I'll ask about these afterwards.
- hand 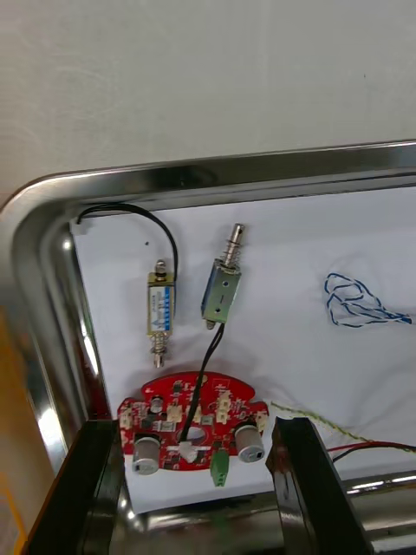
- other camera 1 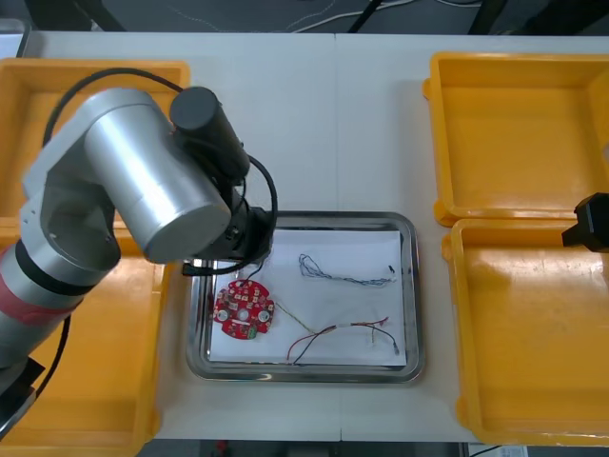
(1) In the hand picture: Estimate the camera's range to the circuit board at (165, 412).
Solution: 20.0cm.
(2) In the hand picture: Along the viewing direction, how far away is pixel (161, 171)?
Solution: 13.9cm.
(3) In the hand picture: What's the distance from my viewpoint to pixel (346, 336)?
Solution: 20.8cm.
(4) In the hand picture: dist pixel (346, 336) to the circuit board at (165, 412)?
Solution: 11.8cm.
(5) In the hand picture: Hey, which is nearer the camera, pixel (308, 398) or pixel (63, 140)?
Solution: Pixel (63, 140).
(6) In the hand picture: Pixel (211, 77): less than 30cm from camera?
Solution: Yes.
